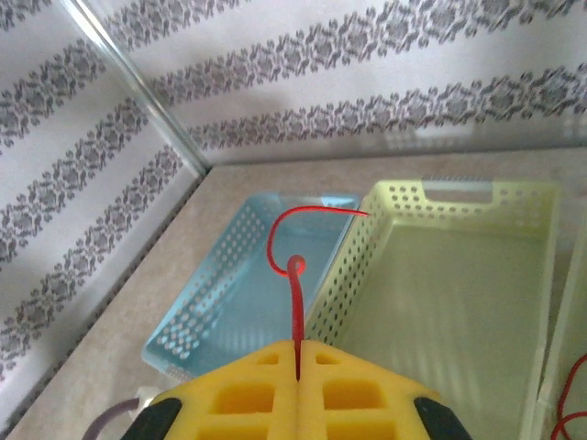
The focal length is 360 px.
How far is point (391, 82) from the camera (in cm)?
55.5
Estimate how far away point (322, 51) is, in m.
0.565
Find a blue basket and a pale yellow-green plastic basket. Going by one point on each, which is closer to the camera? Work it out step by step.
Blue basket: pixel (231, 311), depth ≈ 55.4 cm
Pale yellow-green plastic basket: pixel (435, 291), depth ≈ 43.1 cm
Depths: 43.1 < 55.4
Closer: pale yellow-green plastic basket
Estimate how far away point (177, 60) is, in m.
0.708
